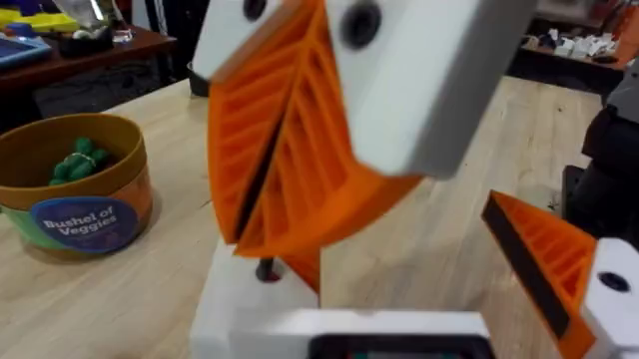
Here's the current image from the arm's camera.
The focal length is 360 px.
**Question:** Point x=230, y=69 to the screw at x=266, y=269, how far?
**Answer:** roughly 3.0 in

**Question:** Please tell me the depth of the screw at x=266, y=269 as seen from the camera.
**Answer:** roughly 4.0 in

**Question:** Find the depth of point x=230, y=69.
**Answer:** roughly 5.3 in

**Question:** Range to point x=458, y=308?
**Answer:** roughly 13.1 in

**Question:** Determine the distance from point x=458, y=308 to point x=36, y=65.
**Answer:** roughly 50.4 in

